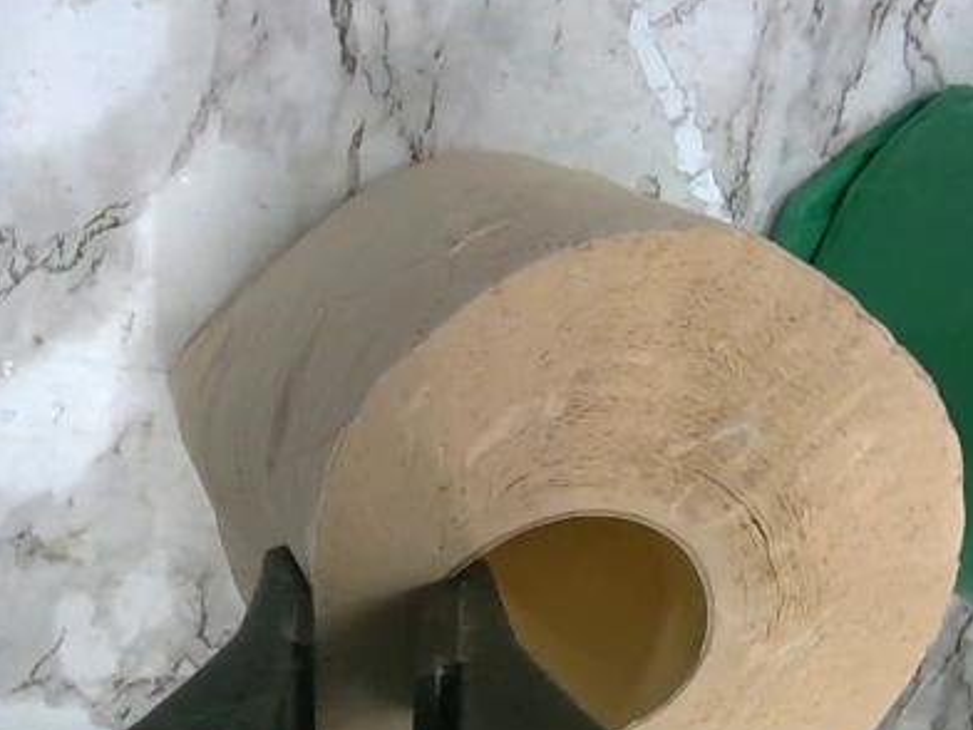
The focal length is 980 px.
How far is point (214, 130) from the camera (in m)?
0.197
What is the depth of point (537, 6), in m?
0.204
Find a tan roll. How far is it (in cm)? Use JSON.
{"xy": [524, 366], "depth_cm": 12.3}
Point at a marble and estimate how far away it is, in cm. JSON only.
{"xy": [222, 36], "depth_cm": 19.0}
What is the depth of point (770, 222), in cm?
24.2
